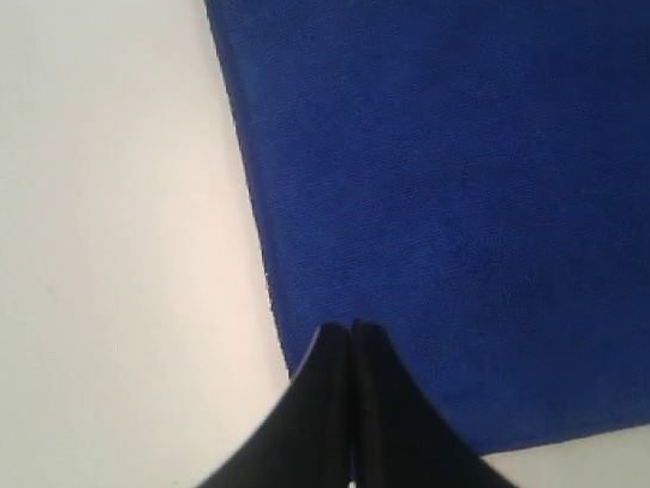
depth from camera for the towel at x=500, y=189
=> 20.0 cm, roughly.
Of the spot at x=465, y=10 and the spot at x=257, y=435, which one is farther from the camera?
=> I think the spot at x=465, y=10.
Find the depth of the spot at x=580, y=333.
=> Looks like 19.7 cm.
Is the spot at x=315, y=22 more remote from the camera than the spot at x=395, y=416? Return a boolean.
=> true
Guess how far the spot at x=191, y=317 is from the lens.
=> Looks like 22.1 cm.
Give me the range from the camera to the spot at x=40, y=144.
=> Its depth is about 22.9 cm.
